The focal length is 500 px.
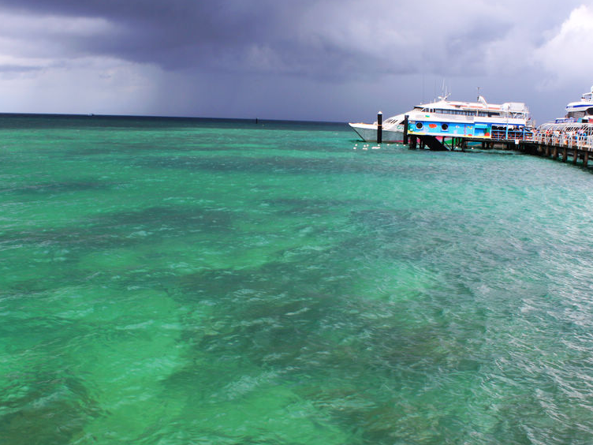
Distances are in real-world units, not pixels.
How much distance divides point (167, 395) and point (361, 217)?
14109 mm

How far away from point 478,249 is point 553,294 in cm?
395

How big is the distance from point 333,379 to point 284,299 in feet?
11.4

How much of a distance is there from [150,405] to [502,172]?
129 ft

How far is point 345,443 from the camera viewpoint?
6504 mm

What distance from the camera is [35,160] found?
41.3m

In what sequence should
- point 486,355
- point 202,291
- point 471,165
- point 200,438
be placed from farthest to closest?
point 471,165 > point 202,291 > point 486,355 > point 200,438

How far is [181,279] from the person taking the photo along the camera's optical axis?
491 inches

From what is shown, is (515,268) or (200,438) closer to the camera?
(200,438)

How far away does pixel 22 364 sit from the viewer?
8.40 metres

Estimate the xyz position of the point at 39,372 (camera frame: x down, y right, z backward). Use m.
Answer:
(2.39, -4.11, -8.17)

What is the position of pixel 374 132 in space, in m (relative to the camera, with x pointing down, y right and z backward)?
(-13.96, 12.26, -77.33)

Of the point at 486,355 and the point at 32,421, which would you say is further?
the point at 486,355

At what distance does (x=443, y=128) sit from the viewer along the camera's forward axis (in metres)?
67.8

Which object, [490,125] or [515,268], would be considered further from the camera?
[490,125]

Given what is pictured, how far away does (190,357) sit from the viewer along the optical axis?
875 centimetres

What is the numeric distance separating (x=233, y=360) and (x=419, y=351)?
329cm

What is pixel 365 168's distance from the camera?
41.2 meters

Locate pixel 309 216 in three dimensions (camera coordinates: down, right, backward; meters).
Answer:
(-0.25, 0.54, -20.51)

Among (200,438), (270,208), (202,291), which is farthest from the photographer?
(270,208)

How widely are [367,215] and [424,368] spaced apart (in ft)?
42.6

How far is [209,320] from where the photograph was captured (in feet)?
33.3

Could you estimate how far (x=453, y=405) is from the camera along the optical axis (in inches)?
289
